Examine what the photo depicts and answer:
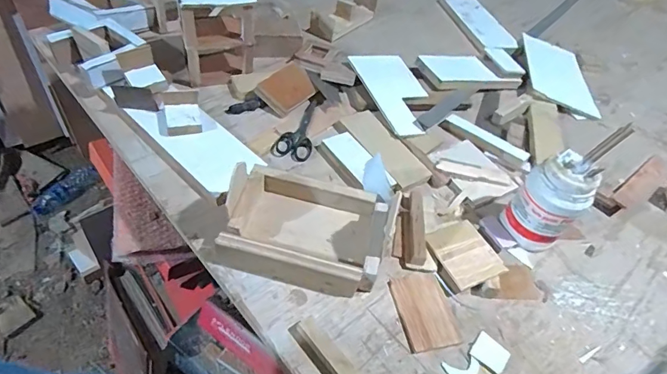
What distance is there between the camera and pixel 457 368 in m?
0.474

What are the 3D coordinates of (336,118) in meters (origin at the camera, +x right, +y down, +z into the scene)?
(0.004, -0.121, 0.734)

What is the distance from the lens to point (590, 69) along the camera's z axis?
0.976m

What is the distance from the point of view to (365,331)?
0.489m

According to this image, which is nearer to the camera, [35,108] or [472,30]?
[472,30]

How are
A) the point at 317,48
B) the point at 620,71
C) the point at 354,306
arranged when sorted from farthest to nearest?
the point at 620,71 → the point at 317,48 → the point at 354,306

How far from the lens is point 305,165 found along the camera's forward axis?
65.5 centimetres

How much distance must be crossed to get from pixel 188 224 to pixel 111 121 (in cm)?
27.0

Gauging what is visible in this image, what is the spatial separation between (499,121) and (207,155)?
523mm

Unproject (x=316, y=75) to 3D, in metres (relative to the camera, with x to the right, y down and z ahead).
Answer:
(-0.033, -0.211, 0.780)

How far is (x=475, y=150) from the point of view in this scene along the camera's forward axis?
2.306 ft

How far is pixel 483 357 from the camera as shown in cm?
48.6

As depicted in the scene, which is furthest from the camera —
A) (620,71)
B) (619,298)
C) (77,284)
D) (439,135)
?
(77,284)

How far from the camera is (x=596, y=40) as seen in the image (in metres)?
1.100

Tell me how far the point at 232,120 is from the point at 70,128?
3.868 feet

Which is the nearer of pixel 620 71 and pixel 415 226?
pixel 415 226

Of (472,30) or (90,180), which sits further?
(90,180)

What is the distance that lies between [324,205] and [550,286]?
314mm

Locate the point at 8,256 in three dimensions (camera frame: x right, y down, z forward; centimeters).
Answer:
(-103.4, 22.2, 129.9)

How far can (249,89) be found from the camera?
0.738 metres

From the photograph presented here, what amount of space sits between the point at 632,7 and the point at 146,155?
1465 mm

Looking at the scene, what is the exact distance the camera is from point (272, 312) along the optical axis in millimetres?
491

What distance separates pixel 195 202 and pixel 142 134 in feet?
0.570
